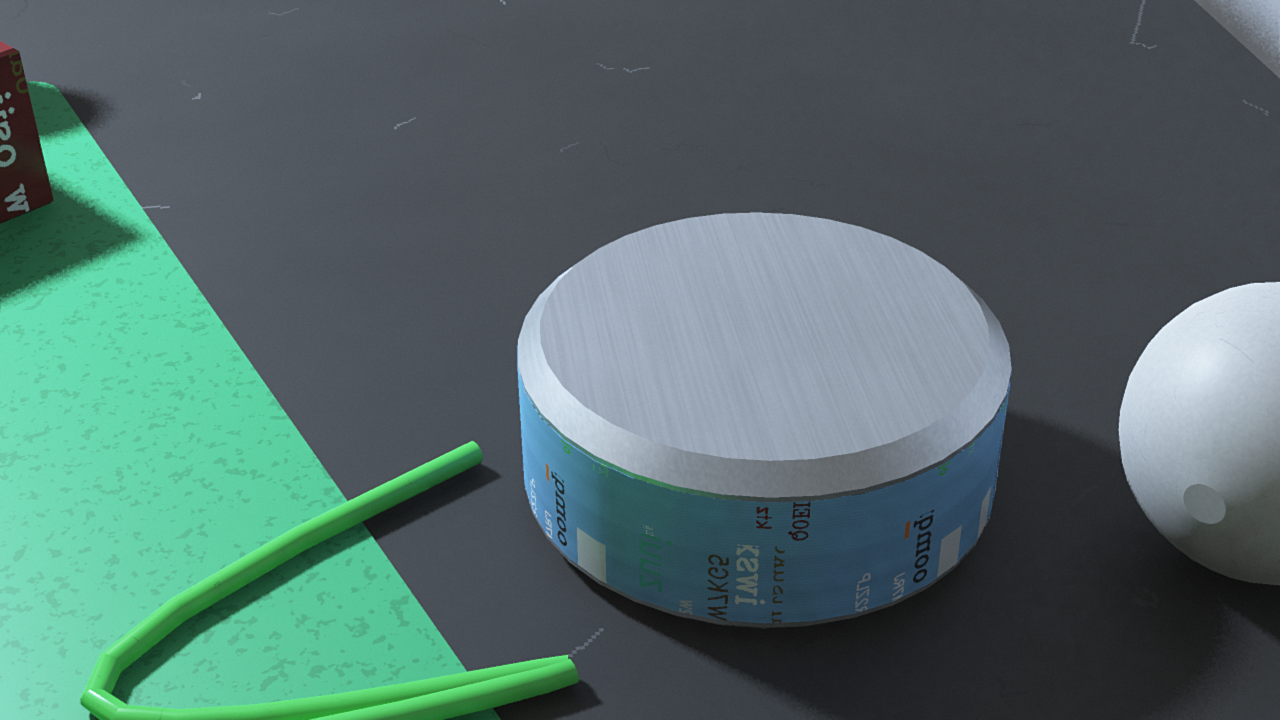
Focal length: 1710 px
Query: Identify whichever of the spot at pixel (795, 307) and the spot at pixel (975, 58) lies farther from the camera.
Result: Of the spot at pixel (795, 307) and the spot at pixel (975, 58), the one sitting further away is the spot at pixel (975, 58).
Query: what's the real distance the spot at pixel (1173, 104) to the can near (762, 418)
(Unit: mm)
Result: The estimated distance from the can near (762, 418) to the spot at pixel (1173, 104) is 220mm.
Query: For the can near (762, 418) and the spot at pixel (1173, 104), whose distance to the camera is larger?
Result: As for the can near (762, 418) and the spot at pixel (1173, 104), the farther away is the spot at pixel (1173, 104).
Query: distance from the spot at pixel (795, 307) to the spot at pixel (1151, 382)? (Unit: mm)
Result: The spot at pixel (795, 307) and the spot at pixel (1151, 382) are 61mm apart.
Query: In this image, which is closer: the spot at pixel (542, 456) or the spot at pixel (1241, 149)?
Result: Comparing how far the spot at pixel (542, 456) and the spot at pixel (1241, 149) are from the camera, the nearer is the spot at pixel (542, 456).
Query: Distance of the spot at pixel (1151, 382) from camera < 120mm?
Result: no
